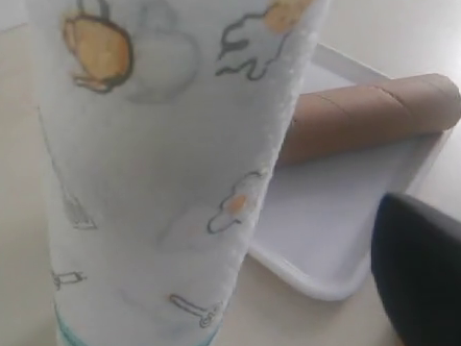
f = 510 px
Question: How far is the roll located at x=172, y=132 in front of your fingers, counting only the direction they point? No need to be exact.
Answer: 0.01m

Question: Vertical misalignment, gripper frame, to the roll located at x=172, y=132: how much and which way?
[A] 0.03m down
[B] 0.03m up
Answer: B

